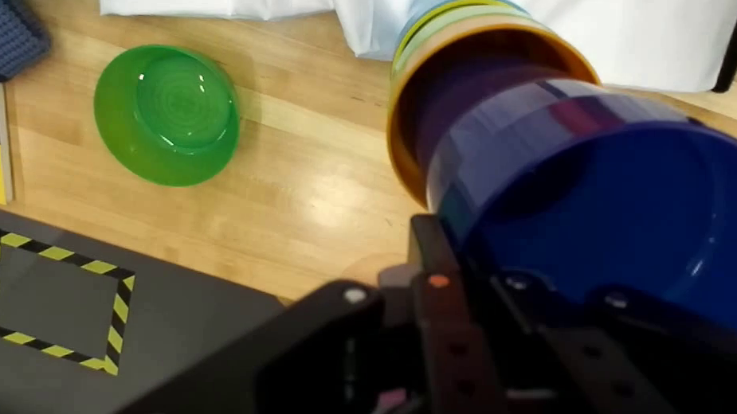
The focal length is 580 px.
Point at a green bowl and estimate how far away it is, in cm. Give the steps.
Position in the image: (166, 115)
Edges: (95, 115), (237, 115)
Apparent span = 237 - 95 = 142 px
Actual span ~ 11.5 cm
Depth = focal length * actual span / apparent span = 580 * 11.5 / 142 = 47.0 cm
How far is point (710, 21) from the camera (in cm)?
43.2
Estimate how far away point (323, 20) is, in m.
0.465
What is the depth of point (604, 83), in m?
0.460
